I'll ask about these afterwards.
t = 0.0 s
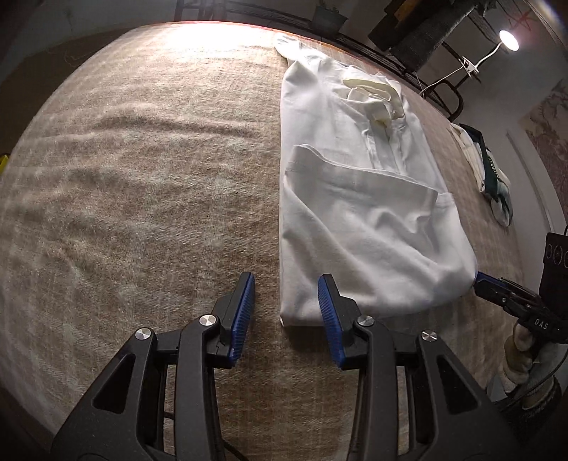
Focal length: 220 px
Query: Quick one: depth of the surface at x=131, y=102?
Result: 15.1 centimetres
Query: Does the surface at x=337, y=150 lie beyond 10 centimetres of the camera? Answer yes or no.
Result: yes
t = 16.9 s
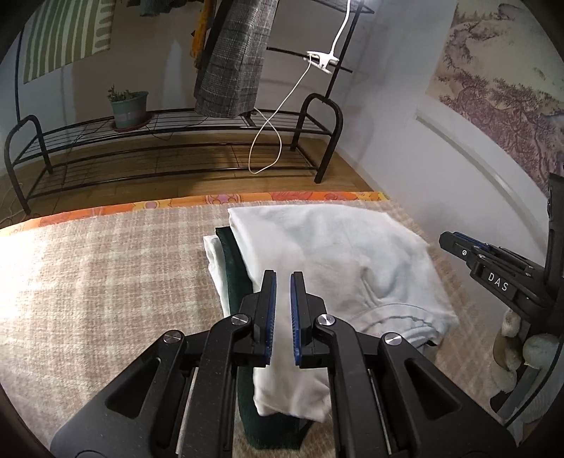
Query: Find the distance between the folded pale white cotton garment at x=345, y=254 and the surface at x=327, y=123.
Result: 125.1 centimetres
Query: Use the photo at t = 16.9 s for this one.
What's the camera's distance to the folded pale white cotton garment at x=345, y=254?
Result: 20.6 centimetres
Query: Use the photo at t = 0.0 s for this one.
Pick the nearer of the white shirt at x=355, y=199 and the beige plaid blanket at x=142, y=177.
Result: the beige plaid blanket
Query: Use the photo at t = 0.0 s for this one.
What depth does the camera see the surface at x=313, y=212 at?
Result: 14.9 centimetres
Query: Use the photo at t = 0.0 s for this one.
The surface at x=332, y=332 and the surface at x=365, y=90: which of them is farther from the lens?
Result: the surface at x=365, y=90
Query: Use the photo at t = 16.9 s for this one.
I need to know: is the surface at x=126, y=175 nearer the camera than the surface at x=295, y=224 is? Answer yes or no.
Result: no
